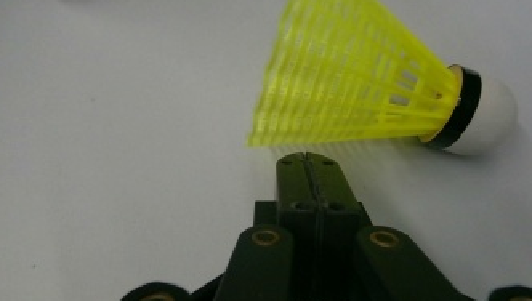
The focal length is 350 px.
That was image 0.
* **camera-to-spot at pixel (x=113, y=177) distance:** 14.2 centimeters.
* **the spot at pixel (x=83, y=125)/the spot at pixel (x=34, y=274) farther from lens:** The spot at pixel (x=83, y=125).
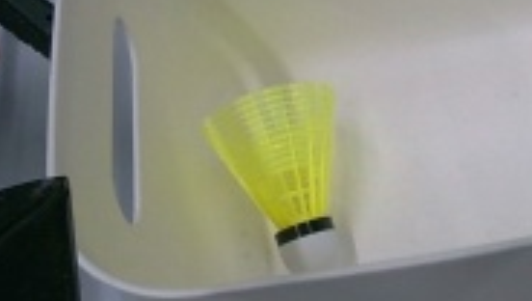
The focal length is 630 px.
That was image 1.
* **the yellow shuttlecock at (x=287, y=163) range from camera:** 27.7 centimeters.
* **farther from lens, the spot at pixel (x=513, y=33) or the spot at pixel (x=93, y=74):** The spot at pixel (x=513, y=33).
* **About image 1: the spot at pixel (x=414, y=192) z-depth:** 30.0 centimeters.
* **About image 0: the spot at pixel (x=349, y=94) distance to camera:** 9.4 centimeters.
